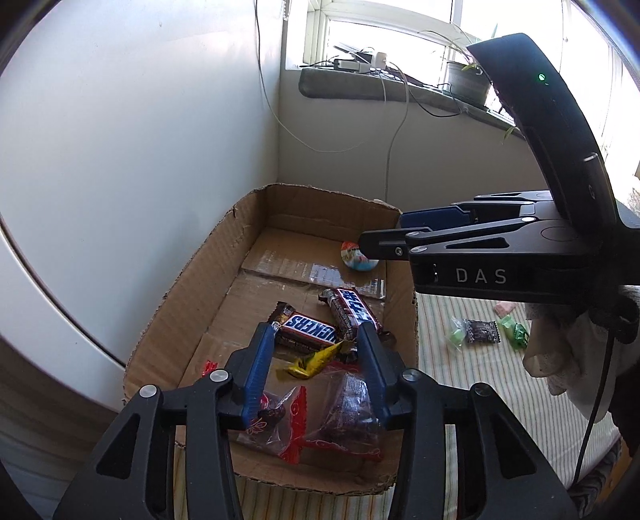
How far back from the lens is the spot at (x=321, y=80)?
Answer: The depth is 46.6 centimeters.
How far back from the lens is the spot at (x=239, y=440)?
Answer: The depth is 12.5 centimeters.
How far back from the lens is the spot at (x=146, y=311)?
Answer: The depth is 18.6 centimeters.
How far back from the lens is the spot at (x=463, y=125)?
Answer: The depth is 48.2 centimeters.
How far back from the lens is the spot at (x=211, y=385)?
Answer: The depth is 7.0 centimeters.
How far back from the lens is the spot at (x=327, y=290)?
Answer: The depth is 22.4 centimeters.
